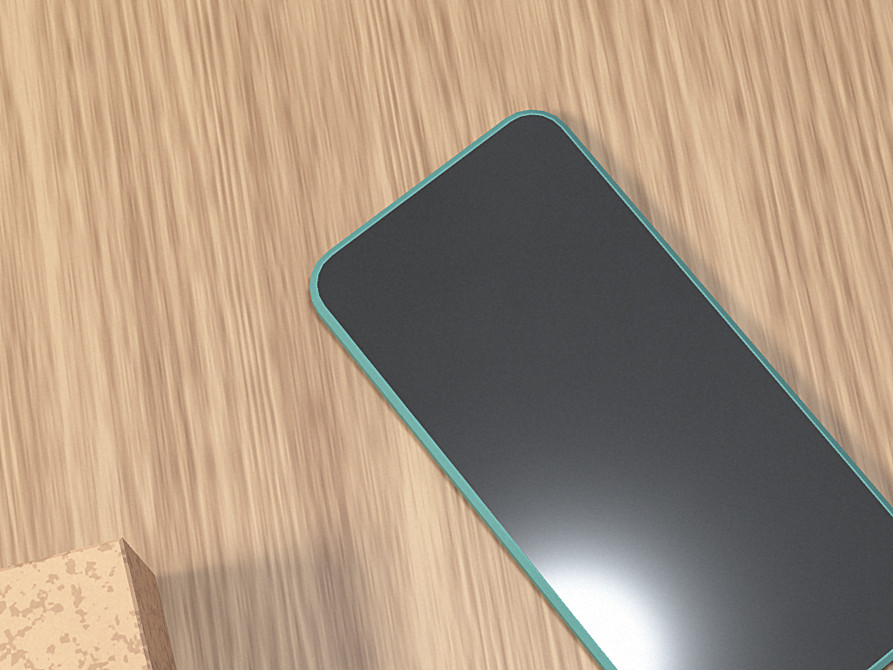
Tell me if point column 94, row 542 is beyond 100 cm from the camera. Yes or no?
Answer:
No.
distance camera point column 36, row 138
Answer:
Approx. 56.5 cm.
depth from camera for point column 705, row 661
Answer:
Approx. 52.3 cm.
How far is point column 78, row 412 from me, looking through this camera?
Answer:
Approx. 54.7 cm.
